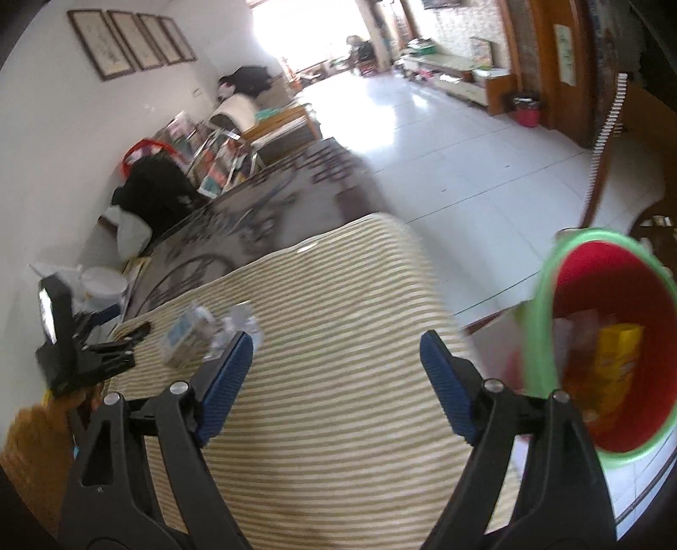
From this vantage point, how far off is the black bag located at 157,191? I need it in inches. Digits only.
30.6
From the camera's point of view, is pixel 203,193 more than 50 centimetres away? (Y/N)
Y
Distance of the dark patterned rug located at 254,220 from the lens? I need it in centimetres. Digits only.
51.7
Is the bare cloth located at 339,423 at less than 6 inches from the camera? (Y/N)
N
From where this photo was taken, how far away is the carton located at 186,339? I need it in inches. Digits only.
13.0
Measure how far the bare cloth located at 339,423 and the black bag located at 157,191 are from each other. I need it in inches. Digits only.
38.2
